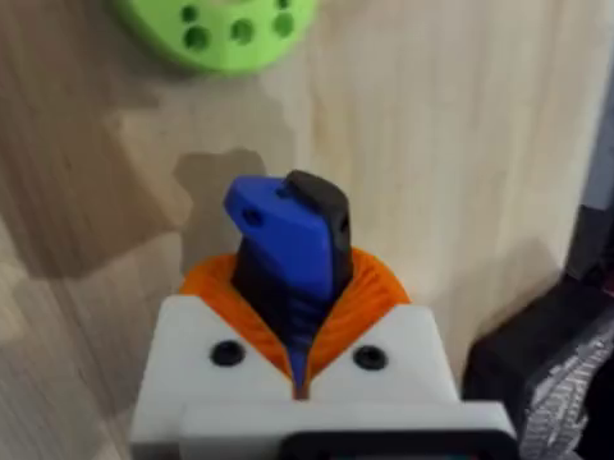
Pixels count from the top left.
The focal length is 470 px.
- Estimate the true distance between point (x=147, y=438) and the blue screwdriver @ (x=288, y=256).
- Approximately 7.2 centimeters
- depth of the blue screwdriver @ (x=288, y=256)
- Approximately 15.5 centimeters
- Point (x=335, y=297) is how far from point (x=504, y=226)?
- Approximately 28.0 centimeters
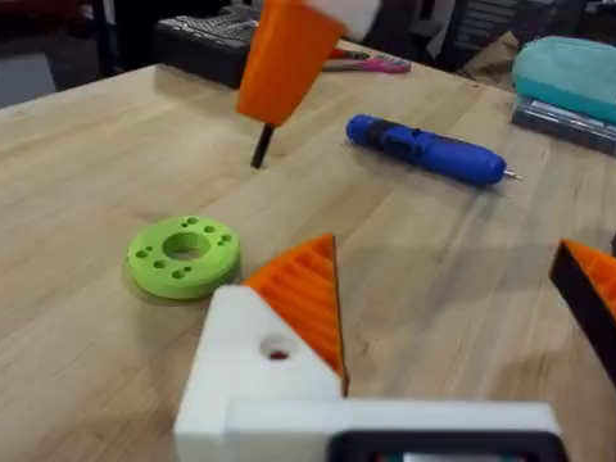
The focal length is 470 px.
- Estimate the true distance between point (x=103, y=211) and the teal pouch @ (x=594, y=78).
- Approximately 71.7 centimeters
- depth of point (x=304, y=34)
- Approximately 15.2 centimeters
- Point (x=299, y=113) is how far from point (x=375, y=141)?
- Approximately 13.8 centimeters
